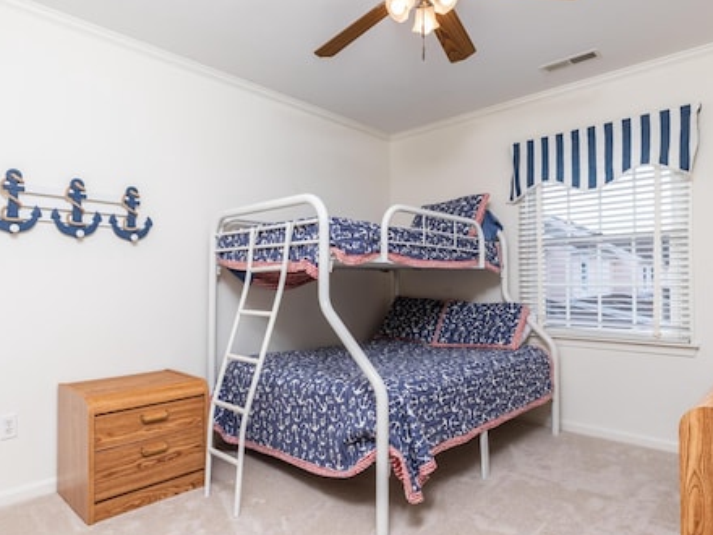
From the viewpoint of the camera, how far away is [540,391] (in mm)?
3181

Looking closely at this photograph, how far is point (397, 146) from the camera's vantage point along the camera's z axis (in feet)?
14.5

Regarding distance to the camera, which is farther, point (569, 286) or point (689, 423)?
point (569, 286)

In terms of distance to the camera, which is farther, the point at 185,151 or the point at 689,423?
the point at 185,151

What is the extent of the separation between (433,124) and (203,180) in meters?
2.05

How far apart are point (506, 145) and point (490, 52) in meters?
0.96

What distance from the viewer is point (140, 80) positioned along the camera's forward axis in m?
2.67

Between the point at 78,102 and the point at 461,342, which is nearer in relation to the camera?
the point at 78,102

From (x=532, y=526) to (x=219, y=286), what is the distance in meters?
2.08

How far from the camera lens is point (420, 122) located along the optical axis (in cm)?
410

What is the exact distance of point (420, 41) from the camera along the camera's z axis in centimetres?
277

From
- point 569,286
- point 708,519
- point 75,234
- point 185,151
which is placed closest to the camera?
point 708,519

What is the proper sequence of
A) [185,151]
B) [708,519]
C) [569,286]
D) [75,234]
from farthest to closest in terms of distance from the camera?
[569,286] → [185,151] → [75,234] → [708,519]

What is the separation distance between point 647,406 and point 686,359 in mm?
368

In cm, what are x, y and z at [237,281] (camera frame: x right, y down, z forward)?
(-77, 9, 310)

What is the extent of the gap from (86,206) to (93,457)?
1230mm

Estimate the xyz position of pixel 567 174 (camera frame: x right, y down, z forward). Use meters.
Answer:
(1.40, -0.62, 3.44)

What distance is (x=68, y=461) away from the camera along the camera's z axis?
215 cm

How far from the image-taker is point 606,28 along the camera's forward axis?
2708 millimetres

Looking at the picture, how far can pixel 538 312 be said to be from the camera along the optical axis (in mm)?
3569

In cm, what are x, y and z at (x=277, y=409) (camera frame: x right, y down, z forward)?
(-39, 69, 234)

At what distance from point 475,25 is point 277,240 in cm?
150

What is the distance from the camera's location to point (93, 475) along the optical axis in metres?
1.99
